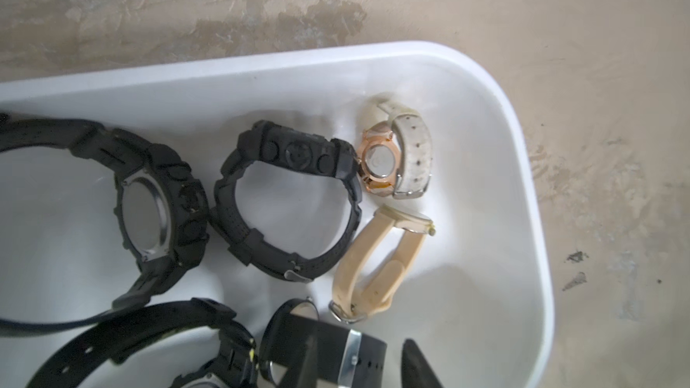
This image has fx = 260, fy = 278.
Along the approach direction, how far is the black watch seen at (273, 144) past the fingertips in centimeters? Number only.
4.6
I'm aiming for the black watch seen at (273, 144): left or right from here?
left
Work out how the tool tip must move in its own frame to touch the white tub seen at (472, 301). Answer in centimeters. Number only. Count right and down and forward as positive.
6.9, 3.4, 5.5
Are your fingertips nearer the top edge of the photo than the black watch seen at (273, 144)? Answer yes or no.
no
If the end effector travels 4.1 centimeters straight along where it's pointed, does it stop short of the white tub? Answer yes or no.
yes
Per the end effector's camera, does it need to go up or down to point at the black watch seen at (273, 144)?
up
